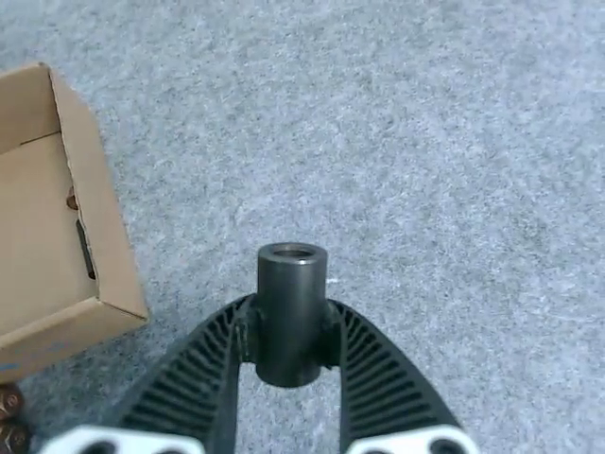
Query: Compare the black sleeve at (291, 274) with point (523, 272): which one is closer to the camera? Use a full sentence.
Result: Of the black sleeve at (291, 274) and point (523, 272), the shallower in depth is the black sleeve at (291, 274).
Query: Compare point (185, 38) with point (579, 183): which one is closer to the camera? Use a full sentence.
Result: Of point (185, 38) and point (579, 183), the shallower in depth is point (579, 183).
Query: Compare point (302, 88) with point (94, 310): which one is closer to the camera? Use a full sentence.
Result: Of point (302, 88) and point (94, 310), the shallower in depth is point (94, 310).
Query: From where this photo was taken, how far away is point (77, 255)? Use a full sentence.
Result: The camera sees point (77, 255) at a depth of 248 mm.
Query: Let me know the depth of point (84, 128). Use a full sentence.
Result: Point (84, 128) appears at a camera distance of 253 mm.
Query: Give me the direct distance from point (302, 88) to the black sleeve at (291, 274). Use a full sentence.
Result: The vector from point (302, 88) to the black sleeve at (291, 274) has a length of 197 mm.
